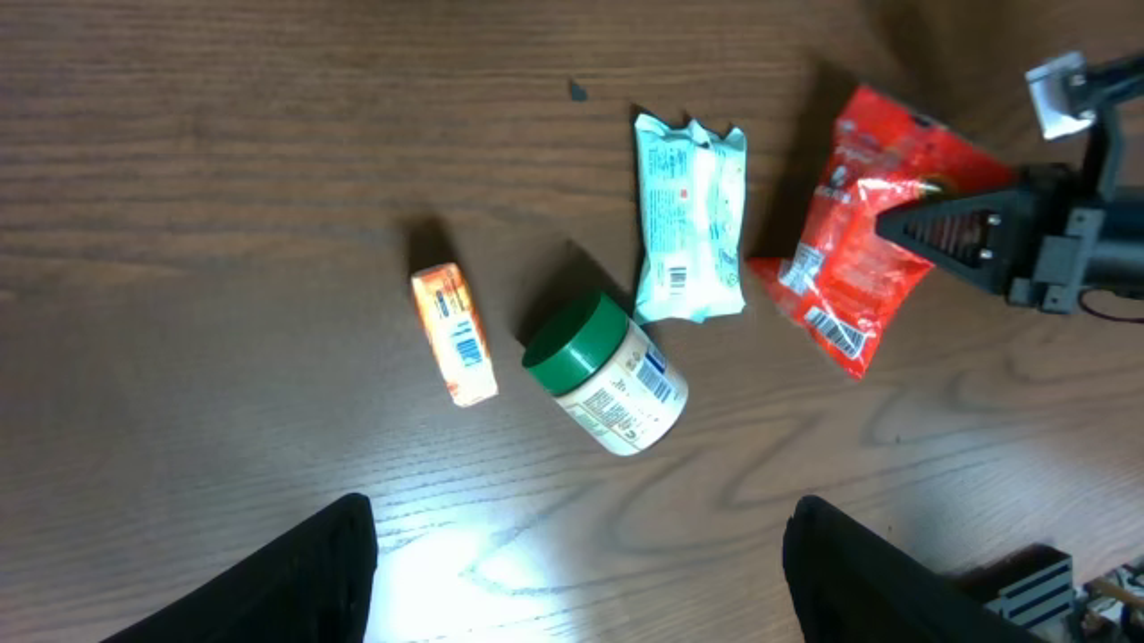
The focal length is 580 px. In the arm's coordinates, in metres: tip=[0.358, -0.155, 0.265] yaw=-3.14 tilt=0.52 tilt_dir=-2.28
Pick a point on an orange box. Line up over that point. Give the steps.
Orange box: pixel (454, 331)
Where the gripper would land: (415, 348)
Offset right in the image: about 0.015 m
Offset up in the image: about 0.014 m
Image right, in the arm's axes = (cos(yaw), sin(yaw)) = (cos(-3.14), sin(-3.14)) = (-1.000, -0.002)
Image up, in the arm's axes = (-sin(yaw), cos(yaw)) = (0.002, -1.000)
Move = offset right * image right + offset up * image up = 0.015 * (-1.000, -0.002) + 0.014 * (0.002, -1.000) = (-0.015, -0.014) m
Target = tip + move = (0.358, -0.155) + (-0.015, -0.014) = (0.343, -0.169) m
Distance to move = sqrt((-0.015)^2 + (-0.014)^2) = 0.021 m
Lined up to begin with (within 0.02 m)? 0.021 >= 0.02, so no
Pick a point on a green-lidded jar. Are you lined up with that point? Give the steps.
Green-lidded jar: pixel (594, 359)
Where the gripper would land: (415, 348)
Offset right in the image: about 0.088 m
Offset up in the image: about -0.001 m
Image right, in the arm's axes = (cos(yaw), sin(yaw)) = (cos(-3.14), sin(-3.14)) = (-1.000, -0.002)
Image up, in the arm's axes = (-sin(yaw), cos(yaw)) = (0.002, -1.000)
Move = offset right * image right + offset up * image up = 0.088 * (-1.000, -0.002) + (-0.001) * (0.002, -1.000) = (-0.088, 0.001) m
Target = tip + move = (0.358, -0.155) + (-0.088, 0.001) = (0.270, -0.154) m
Distance to move = sqrt((-0.088)^2 + 0.001^2) = 0.088 m
Lined up (within 0.02 m)? 0.088 >= 0.02, so no
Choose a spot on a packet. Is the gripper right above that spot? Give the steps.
Packet: pixel (692, 161)
Where the gripper would land: (415, 348)
Offset right in the image: about 0.170 m
Offset up in the image: about 0.119 m
Image right, in the arm's axes = (cos(yaw), sin(yaw)) = (cos(-3.14), sin(-3.14)) = (-1.000, -0.002)
Image up, in the arm's axes = (-sin(yaw), cos(yaw)) = (0.002, -1.000)
Move = offset right * image right + offset up * image up = 0.170 * (-1.000, -0.002) + 0.119 * (0.002, -1.000) = (-0.170, -0.119) m
Target = tip + move = (0.358, -0.155) + (-0.170, -0.119) = (0.188, -0.274) m
Distance to move = sqrt((-0.170)^2 + (-0.119)^2) = 0.208 m
Lined up (within 0.02 m)? 0.208 >= 0.02, so no
